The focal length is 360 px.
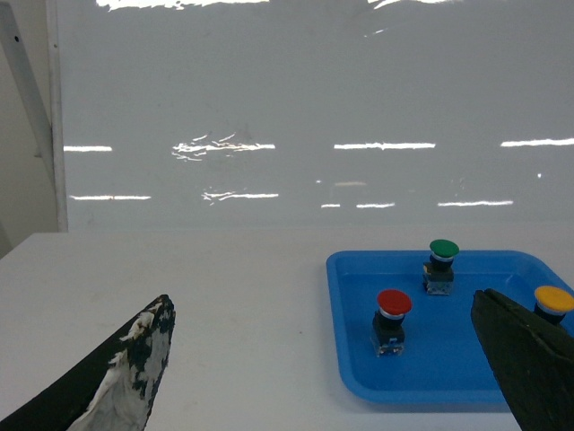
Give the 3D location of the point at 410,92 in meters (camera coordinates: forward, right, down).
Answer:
(0.696, 0.221, -0.250)

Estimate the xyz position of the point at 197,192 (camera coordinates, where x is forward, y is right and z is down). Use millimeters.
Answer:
(713, -196, -58)

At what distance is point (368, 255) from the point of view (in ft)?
1.848

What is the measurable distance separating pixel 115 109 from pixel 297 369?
592 millimetres

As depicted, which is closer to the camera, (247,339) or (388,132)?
(247,339)

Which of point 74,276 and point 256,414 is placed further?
point 74,276

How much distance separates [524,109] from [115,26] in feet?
2.645

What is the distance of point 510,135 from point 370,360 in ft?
1.832

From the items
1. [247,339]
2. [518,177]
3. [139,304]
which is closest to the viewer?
[247,339]

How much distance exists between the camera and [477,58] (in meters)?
0.689

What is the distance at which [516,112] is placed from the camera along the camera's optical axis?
0.705 metres

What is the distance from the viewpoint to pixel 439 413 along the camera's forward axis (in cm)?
36.2

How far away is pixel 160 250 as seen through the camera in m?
0.648

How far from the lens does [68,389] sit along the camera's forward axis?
65 mm

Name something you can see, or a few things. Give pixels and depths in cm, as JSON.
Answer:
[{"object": "red button", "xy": [394, 310], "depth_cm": 38.8}, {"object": "yellow button", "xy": [553, 301], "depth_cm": 40.1}]

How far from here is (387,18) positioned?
0.680 metres

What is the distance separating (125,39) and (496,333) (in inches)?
31.13

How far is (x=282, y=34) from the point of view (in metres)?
0.682
